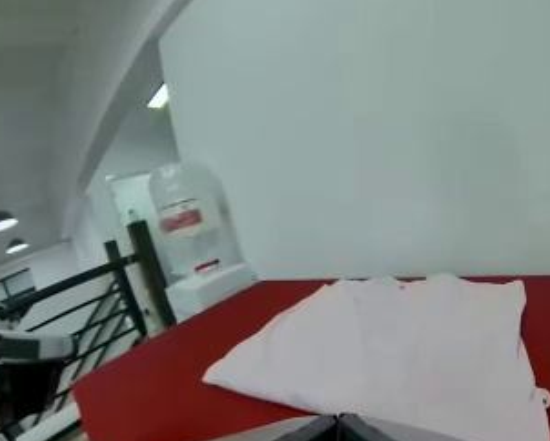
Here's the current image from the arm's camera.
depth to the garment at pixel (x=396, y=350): 365 mm
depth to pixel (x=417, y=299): 541 mm
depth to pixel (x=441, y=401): 234 mm
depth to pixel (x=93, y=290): 2849 mm
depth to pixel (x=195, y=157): 1343 mm
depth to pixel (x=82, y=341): 2716 mm
